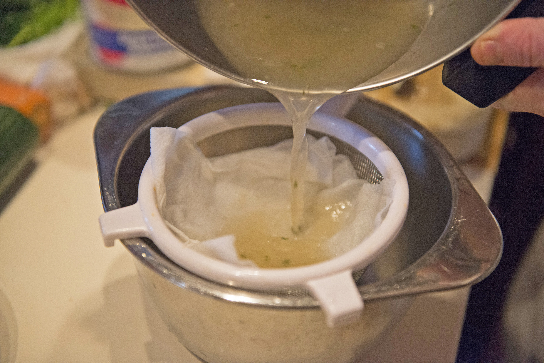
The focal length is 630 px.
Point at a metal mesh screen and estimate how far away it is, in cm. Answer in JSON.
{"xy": [274, 138], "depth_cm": 43.5}
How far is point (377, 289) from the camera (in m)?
0.29
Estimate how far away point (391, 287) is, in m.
0.29
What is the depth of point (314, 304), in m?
0.28
